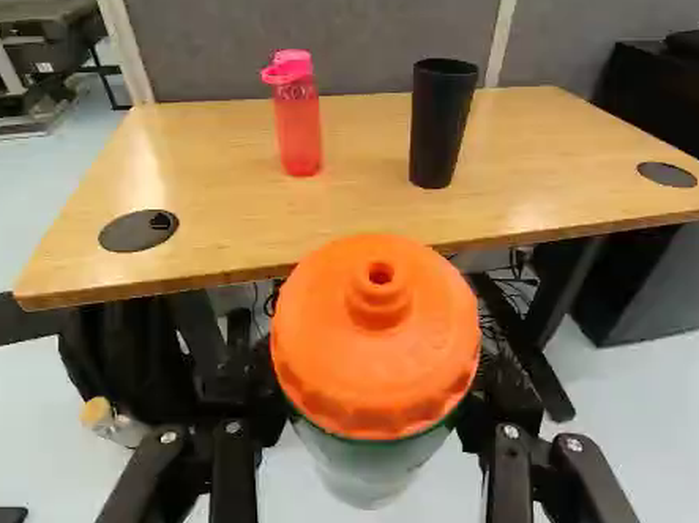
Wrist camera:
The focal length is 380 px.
Input: Compute the depth difference, point (363, 159) minus point (251, 421). Measure in inches.
Output: 21.1
Input: Which lies at a shorter distance from the camera: point (158, 117) or point (259, 298)?
Output: point (158, 117)
Input: Find the depth of point (429, 504). Measure in inches.
Output: 33.1
Input: Is the distance from the camera to point (488, 413) greater than the distance to point (590, 424)? True or false?
Output: False.
Input: Now find how far point (251, 421) is from point (488, 413). Measure in inches.
Output: 3.2
